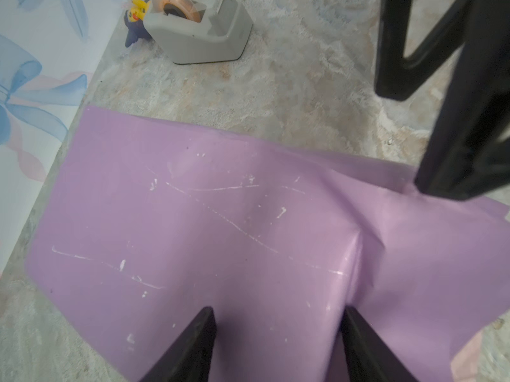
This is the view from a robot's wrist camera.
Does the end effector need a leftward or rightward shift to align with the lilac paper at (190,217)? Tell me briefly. To center on the lilac paper at (190,217), the arm must translate left.
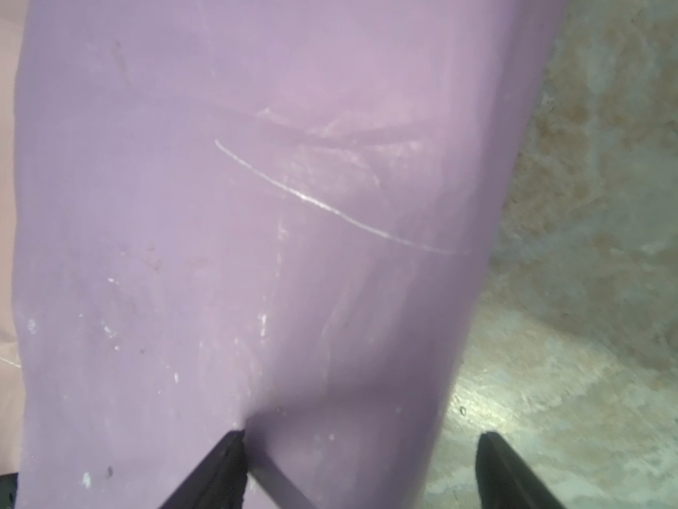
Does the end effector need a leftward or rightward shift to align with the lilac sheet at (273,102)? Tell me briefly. To center on the lilac sheet at (273,102), the arm must translate left.
